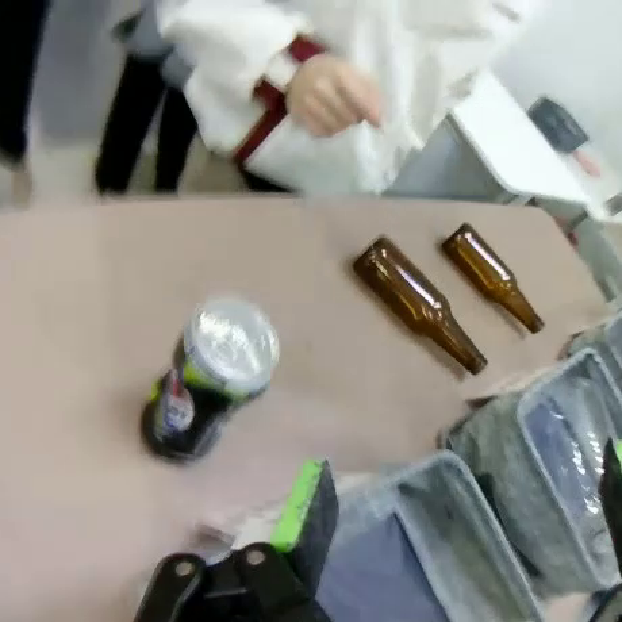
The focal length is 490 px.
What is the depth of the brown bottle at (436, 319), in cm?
56.7
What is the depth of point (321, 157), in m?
0.631
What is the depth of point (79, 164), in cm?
137.1
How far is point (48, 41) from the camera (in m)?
1.476
